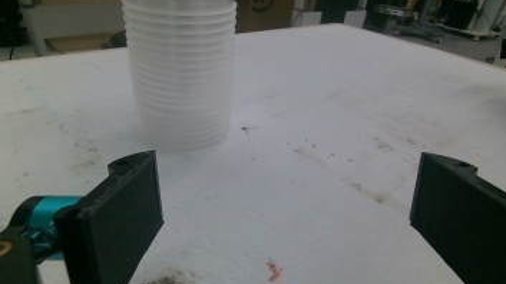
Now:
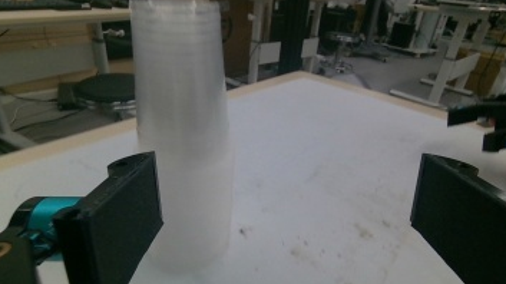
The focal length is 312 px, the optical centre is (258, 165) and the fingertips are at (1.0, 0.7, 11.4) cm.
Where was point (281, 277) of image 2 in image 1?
[280, 169]
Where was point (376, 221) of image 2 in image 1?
[399, 138]
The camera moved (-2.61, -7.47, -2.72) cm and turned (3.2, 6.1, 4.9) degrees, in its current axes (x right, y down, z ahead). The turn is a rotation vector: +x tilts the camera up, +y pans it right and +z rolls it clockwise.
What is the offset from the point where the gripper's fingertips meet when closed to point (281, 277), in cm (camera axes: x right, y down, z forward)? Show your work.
In image 1: (280, 169)
Lens distortion: small
Without the rotation = (280, 169) rotated by (-3.2, -6.1, -4.9) degrees = (248, 186)
Shift in y = 186 - 277 = -91 px
Pixels from centre = 186 - 165 = 21 px
Depth = (focal length · move down - pixels from centre · move ahead) / shift = (312 · (-7.47) - 21 · (-2.72)) / (-91) = (-2330.64 - (-57.12)) / (-91) = -2273.52 / (-91) = 25.0 cm
Right of the camera = (x - centre x) · depth / focal length = (281 - 258) · 25.0 / 312 = 1.8 cm
Down from the camera = (y - centre y) · depth / focal length = (277 - 165) · 25.0 / 312 = 9.0 cm
Offset = (right, down, depth) - fingertips = (1.8, 9.0, 25.0) - (1.0, 0.7, 11.4) = (0.8, 8.3, 13.6) cm
Would the fingertips close on that exact spot? no
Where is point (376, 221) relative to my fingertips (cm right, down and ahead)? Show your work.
In image 1: (399, 138)
Lens distortion: small
Without the rotation = (399, 138) rotated by (-3.2, -6.1, -4.9) degrees = (358, 146)
Shift in y = 146 - 221 = -75 px
Pixels from centre = 146 - 165 = -19 px
Depth = (focal length · move down - pixels from centre · move ahead) / shift = (312 · (-7.47) - (-19) · (-2.72)) / (-75) = (-2330.64 - 51.68) / (-75) = -2382.32 / (-75) = 31.8 cm
Right of the camera = (x - centre x) · depth / focal length = (376 - 258) · 31.8 / 312 = 12.0 cm
Down from the camera = (y - centre y) · depth / focal length = (221 - 165) · 31.8 / 312 = 5.7 cm
Offset = (right, down, depth) - fingertips = (12.0, 5.7, 31.8) - (1.0, 0.7, 11.4) = (11.0, 5.0, 20.4) cm
Would the fingertips close on that exact spot? no
